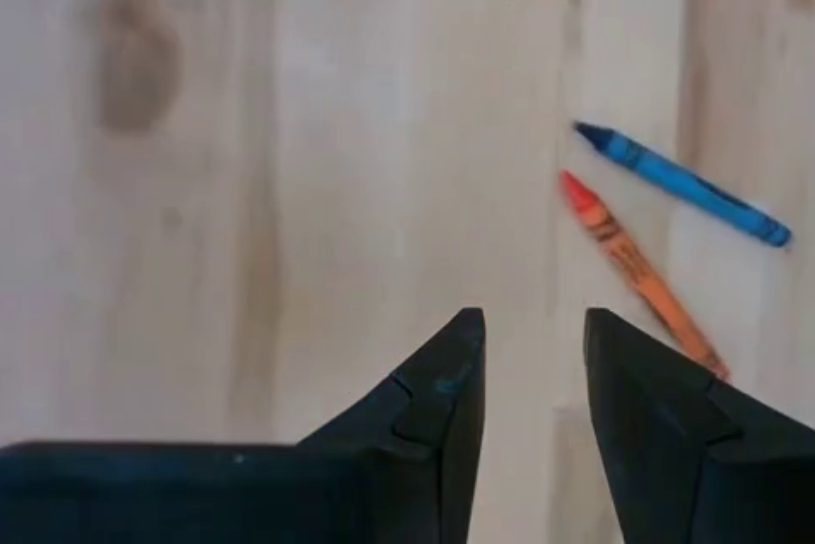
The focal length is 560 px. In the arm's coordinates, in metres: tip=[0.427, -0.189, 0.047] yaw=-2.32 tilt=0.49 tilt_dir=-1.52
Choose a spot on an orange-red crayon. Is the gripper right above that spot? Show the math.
Orange-red crayon: pixel (617, 245)
Where the gripper would land: (462, 306)
Error right in the image ≈ 0.050 m
Error up in the image ≈ 0.017 m
Image right, in the arm's axes = (cos(yaw), sin(yaw)) = (cos(-2.32), sin(-2.32)) = (-0.681, -0.732)
Image up, in the arm's axes = (-sin(yaw), cos(yaw)) = (0.732, -0.681)
Move = error right × image right + error up × image up = 0.050 × (-0.681, -0.732) + 0.017 × (0.732, -0.681) = (-0.022, -0.048) m
Goal = tip + move = (0.427, -0.189) + (-0.022, -0.048) = (0.405, -0.237) m
Length of the move = √((-0.022)² + (-0.048)²) = 0.053 m
Lined up (within 0.02 m)? 0.053 ≥ 0.02, so no
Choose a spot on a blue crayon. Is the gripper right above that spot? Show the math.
Blue crayon: pixel (614, 144)
Where the gripper would land: (462, 306)
Error right in the image ≈ 0.046 m
Error up in the image ≈ 0.047 m
Image right, in the arm's axes = (cos(yaw), sin(yaw)) = (cos(-2.32), sin(-2.32)) = (-0.681, -0.732)
Image up, in the arm's axes = (-sin(yaw), cos(yaw)) = (0.732, -0.681)
Move = error right × image right + error up × image up = 0.046 × (-0.681, -0.732) + 0.047 × (0.732, -0.681) = (0.003, -0.066) m
Goal = tip + move = (0.427, -0.189) + (0.003, -0.066) = (0.430, -0.255) m
Length of the move = √(0.003² + (-0.066)²) = 0.066 m
Lined up (within 0.02 m)? 0.066 ≥ 0.02, so no
